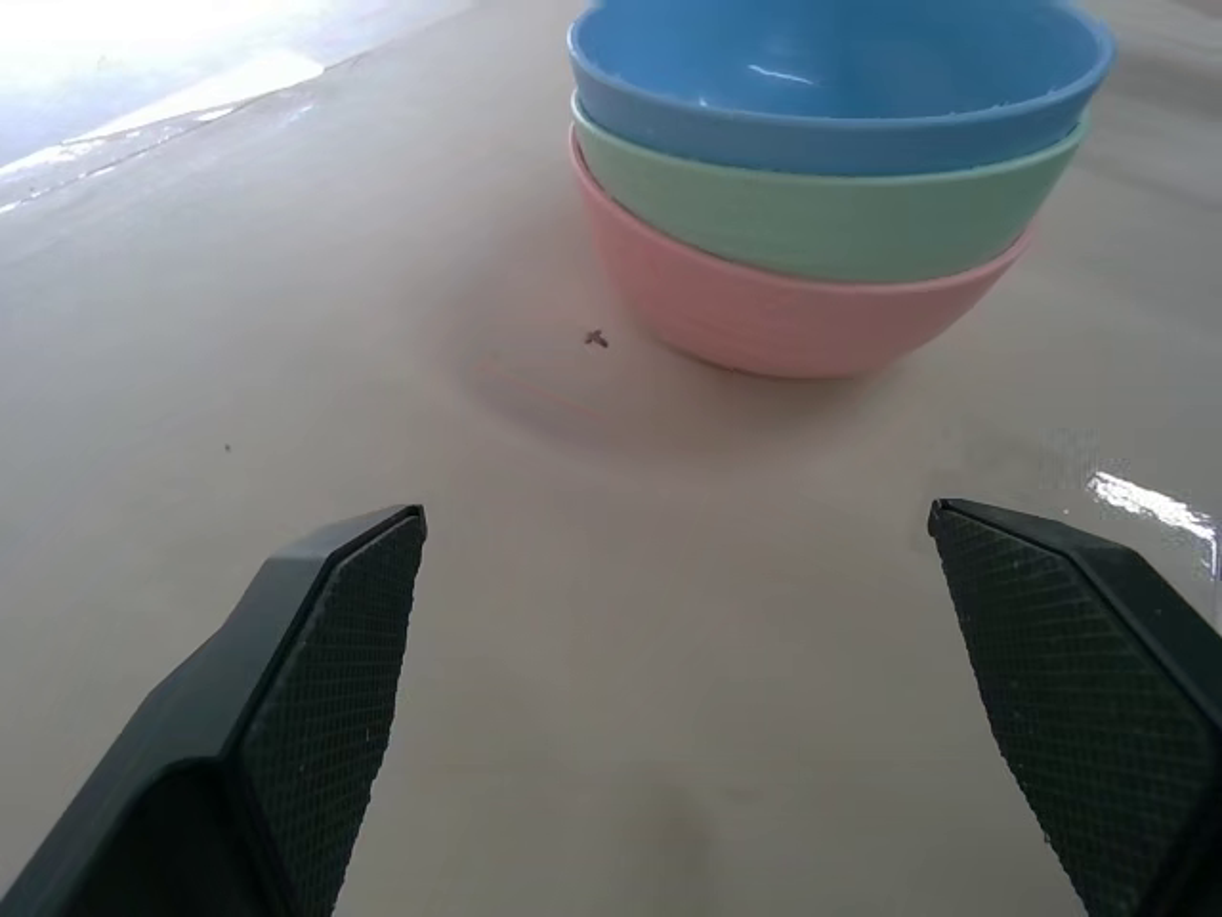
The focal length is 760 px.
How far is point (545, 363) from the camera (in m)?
0.23
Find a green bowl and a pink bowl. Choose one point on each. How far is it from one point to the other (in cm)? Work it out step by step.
Green bowl: pixel (825, 228), depth: about 15.9 cm
Pink bowl: pixel (749, 319), depth: about 18.5 cm
Difference across the image: about 1.9 cm
Depth difference = 18.5 - 15.9 = 2.6 cm
Total distance = sqrt(difference across the image^2 + depth difference^2) = sqrt(1.9^2 + 2.6^2) = 3.2 cm
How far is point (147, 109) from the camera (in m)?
0.33
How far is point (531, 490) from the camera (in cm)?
19.5
